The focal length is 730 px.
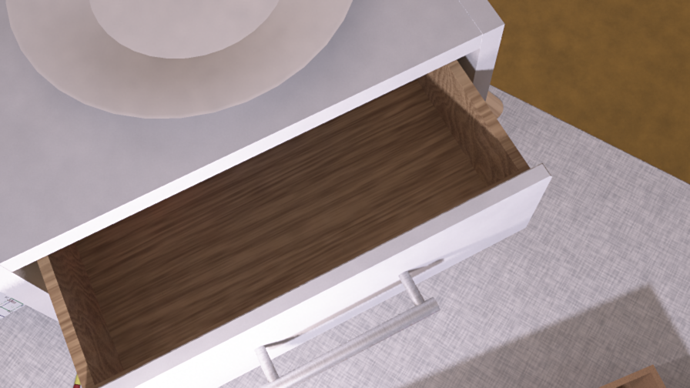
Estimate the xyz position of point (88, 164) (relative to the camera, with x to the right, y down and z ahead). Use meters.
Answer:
(-0.172, -0.020, 0.490)

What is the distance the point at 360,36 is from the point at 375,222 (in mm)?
155

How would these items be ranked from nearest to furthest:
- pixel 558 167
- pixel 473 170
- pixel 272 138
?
pixel 272 138, pixel 473 170, pixel 558 167

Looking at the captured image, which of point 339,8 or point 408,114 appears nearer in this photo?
point 339,8

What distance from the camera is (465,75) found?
1.785ft

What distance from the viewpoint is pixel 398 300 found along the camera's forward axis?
2.758 feet

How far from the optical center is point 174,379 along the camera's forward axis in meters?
0.473

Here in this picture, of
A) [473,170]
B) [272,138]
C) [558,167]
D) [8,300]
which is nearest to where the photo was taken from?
[272,138]

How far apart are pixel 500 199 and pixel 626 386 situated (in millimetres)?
418

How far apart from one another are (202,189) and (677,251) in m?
0.560

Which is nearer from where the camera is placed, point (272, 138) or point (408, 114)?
point (272, 138)

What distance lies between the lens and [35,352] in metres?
0.842

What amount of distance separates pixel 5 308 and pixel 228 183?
0.401 metres

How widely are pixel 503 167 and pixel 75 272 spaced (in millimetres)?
333

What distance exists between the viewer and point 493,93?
3.071ft

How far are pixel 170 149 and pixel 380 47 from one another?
0.162 m

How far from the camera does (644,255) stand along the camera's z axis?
2.771 ft

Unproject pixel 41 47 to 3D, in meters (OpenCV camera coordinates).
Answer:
(-0.212, -0.103, 0.509)

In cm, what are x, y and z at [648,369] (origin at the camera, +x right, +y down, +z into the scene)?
(30.1, 17.5, 72.4)

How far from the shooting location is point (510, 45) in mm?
2044

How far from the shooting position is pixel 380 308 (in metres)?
0.838

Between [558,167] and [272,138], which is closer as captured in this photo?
[272,138]

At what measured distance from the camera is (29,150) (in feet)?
1.628
